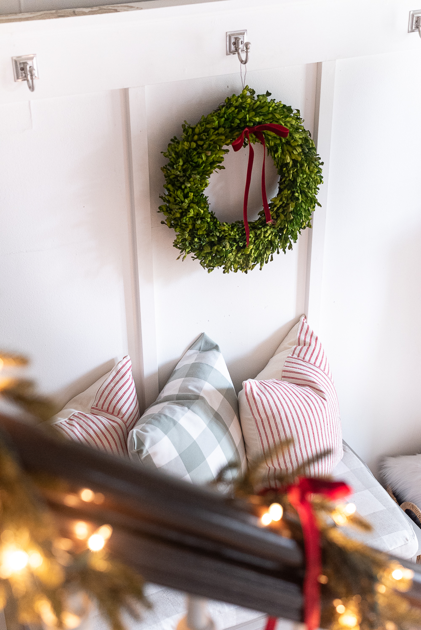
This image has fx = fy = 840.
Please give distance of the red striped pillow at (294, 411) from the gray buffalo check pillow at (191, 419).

It comes to 23 cm.

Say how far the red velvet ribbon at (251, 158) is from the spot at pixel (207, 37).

Somewhere around 26 cm.

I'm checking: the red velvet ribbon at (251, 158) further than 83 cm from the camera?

yes

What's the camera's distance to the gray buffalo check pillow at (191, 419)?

I'd estimate 181 cm.

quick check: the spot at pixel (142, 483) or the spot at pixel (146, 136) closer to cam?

The spot at pixel (142, 483) is the nearer one.

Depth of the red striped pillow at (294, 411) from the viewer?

Around 186 cm.

